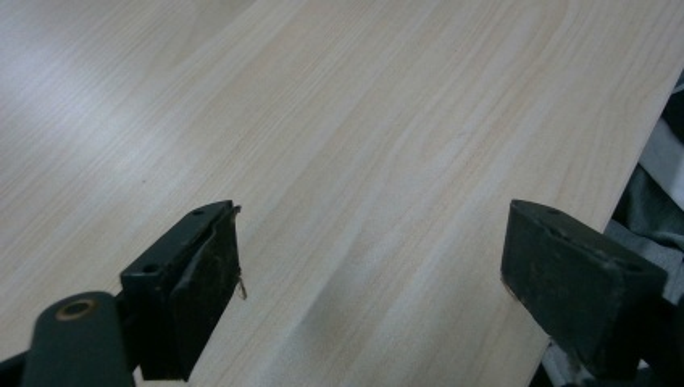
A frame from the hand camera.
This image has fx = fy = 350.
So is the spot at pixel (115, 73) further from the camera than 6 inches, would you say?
yes

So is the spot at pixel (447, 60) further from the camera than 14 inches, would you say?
no

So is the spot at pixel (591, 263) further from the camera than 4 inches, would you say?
no

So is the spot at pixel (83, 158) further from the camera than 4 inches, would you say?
yes

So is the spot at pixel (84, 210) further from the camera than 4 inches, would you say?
yes

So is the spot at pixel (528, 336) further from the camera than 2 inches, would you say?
yes

